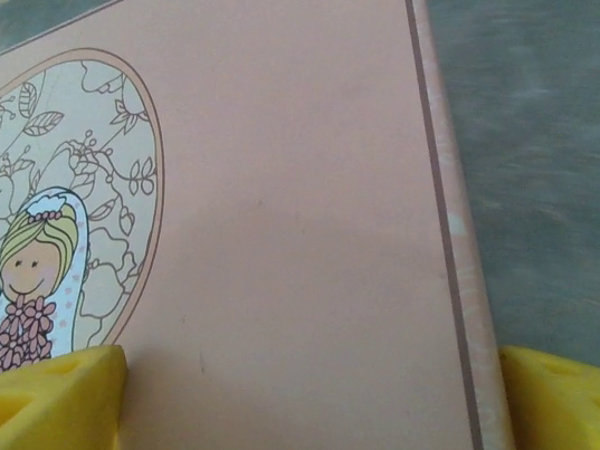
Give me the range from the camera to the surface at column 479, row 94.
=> About 17.0 cm from the camera.
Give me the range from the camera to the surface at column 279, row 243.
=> About 9.2 cm from the camera.
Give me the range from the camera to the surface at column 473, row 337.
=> About 7.3 cm from the camera.
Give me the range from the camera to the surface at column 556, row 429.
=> About 7.2 cm from the camera.
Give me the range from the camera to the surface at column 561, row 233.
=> About 14.4 cm from the camera.
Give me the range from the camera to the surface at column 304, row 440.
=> About 7.9 cm from the camera.
